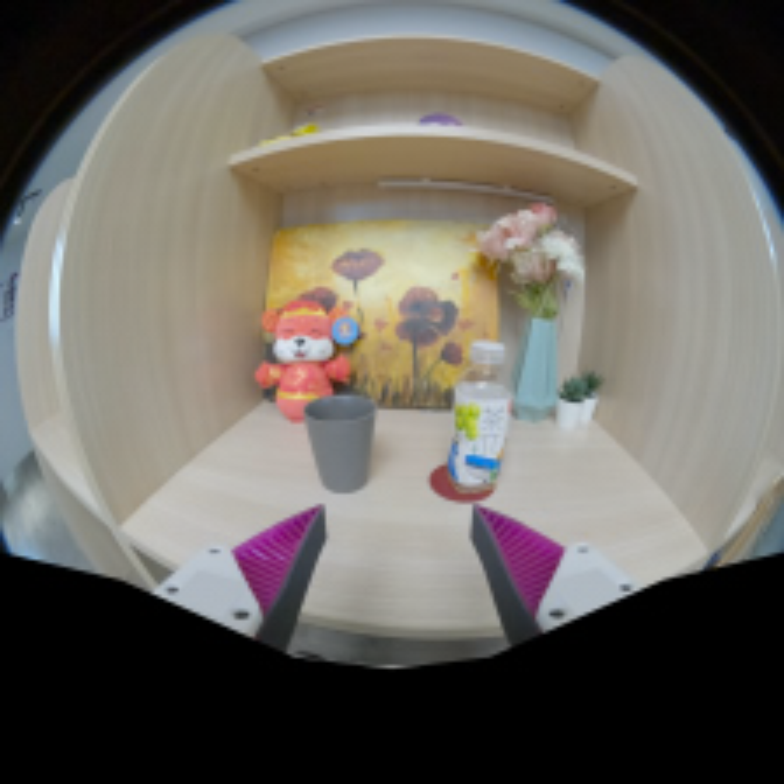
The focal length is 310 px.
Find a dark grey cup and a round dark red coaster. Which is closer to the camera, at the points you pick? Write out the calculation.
Dark grey cup: pixel (337, 425), depth ≈ 31.7 cm
Round dark red coaster: pixel (442, 484), depth ≈ 37.8 cm
Compare the depths: 31.7 < 37.8
Answer: dark grey cup
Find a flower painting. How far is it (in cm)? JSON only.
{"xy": [418, 292], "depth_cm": 58.9}
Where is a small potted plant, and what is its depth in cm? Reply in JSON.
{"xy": [572, 390], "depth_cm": 51.9}
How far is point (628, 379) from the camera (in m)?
0.443
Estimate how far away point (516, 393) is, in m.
0.558
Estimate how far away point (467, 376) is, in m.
0.330
